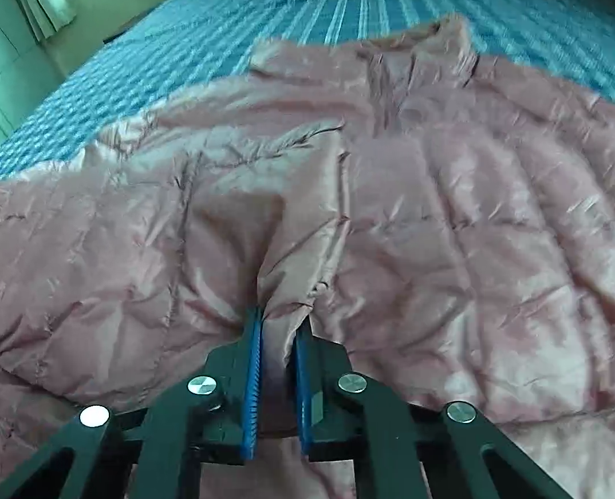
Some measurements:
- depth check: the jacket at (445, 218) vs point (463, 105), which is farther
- point (463, 105)
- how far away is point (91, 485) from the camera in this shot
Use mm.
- 44 millimetres
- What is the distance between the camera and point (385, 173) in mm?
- 173 millimetres
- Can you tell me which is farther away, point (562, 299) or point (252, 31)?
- point (252, 31)
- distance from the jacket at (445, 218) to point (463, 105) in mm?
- 101 millimetres
